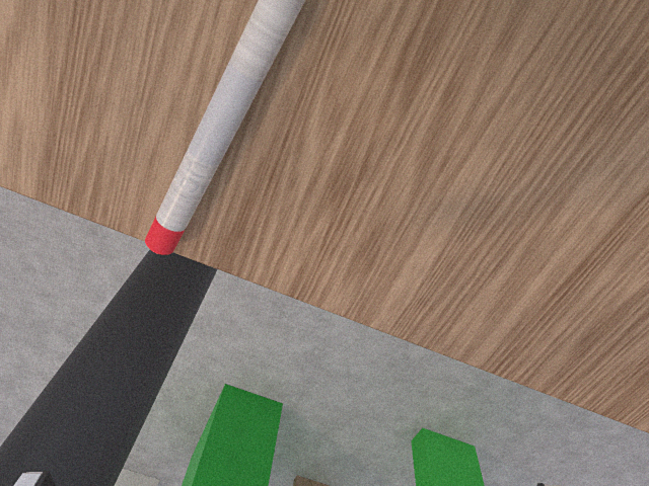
Q: Which one is less deep in the scene, the pen at pixel (222, 118) or pixel (86, 253)?
[A] the pen at pixel (222, 118) [B] pixel (86, 253)
A: [A] the pen at pixel (222, 118)
Q: How far into the scene is pixel (505, 47), counting from the camera?
[A] 13.1 cm [B] 22.5 cm
A: [A] 13.1 cm
Q: Given 200 cm, is pixel (81, 224) nearer the camera than that?
[A] No [B] Yes
A: [B] Yes
